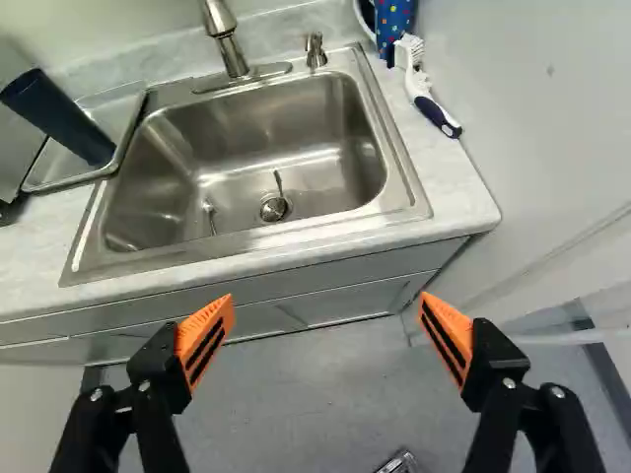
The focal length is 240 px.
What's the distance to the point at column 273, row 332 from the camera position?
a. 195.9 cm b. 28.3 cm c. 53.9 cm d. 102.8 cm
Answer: d.
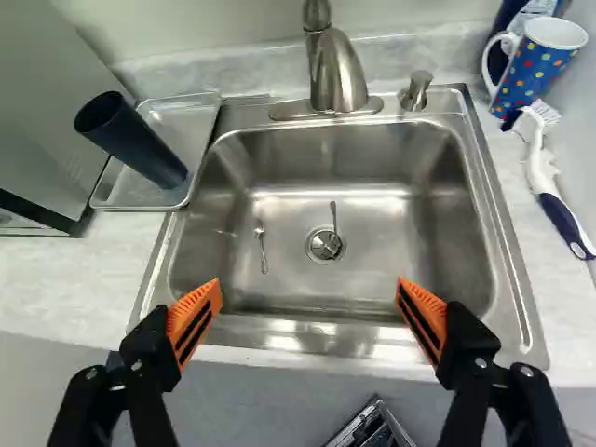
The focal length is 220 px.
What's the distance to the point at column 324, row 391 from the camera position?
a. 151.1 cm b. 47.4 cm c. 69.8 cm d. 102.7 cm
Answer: d.
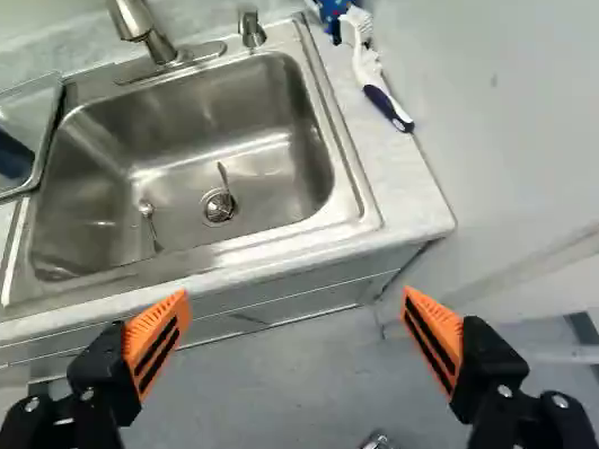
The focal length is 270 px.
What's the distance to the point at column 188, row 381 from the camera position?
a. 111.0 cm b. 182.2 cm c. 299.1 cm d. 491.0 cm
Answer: a.
